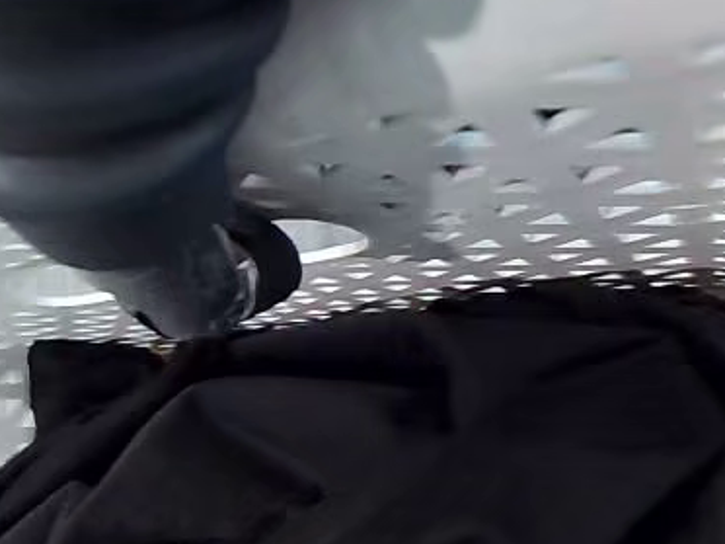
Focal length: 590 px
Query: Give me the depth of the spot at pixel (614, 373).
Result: Roughly 13.5 cm.
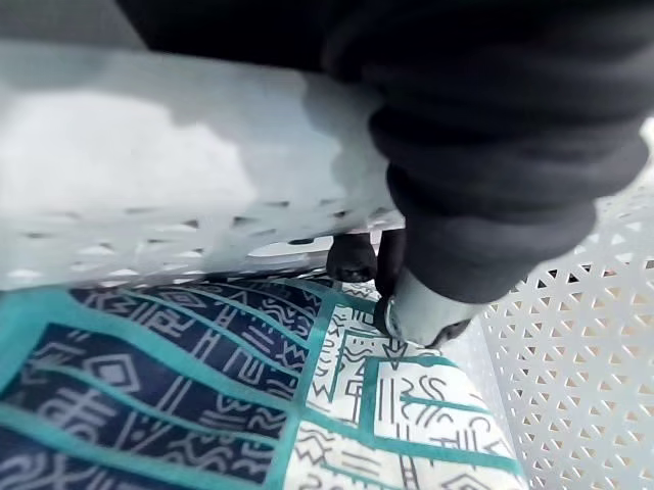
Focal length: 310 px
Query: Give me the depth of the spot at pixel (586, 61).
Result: Roughly 4.0 cm.
